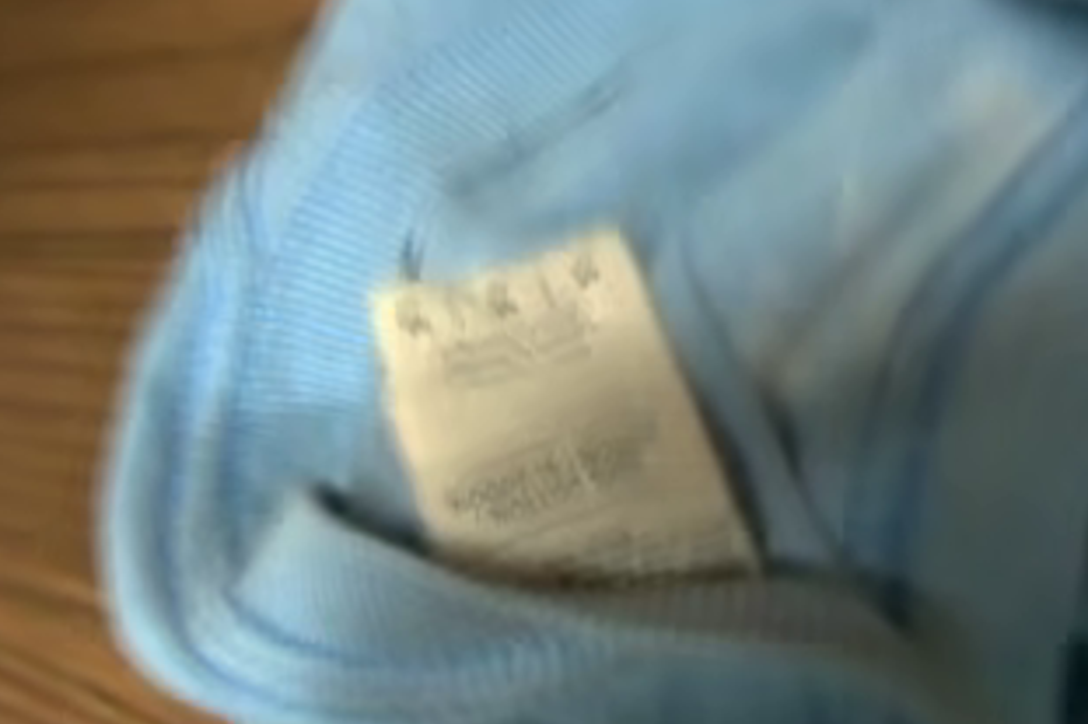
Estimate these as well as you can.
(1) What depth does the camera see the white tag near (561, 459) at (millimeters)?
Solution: 162
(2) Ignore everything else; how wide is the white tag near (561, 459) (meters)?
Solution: 0.041
